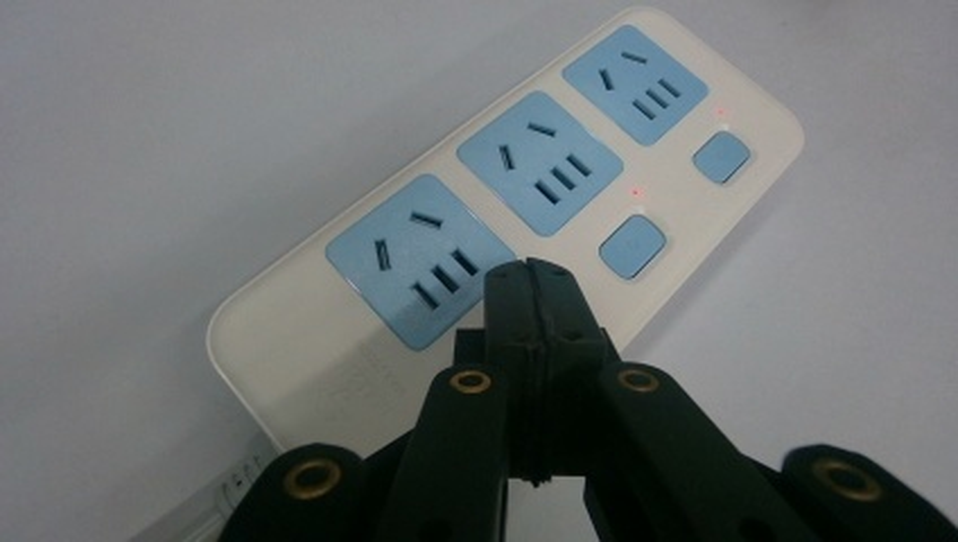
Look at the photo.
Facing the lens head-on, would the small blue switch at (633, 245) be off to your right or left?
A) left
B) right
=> A
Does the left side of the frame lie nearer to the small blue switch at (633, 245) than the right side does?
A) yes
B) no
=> B
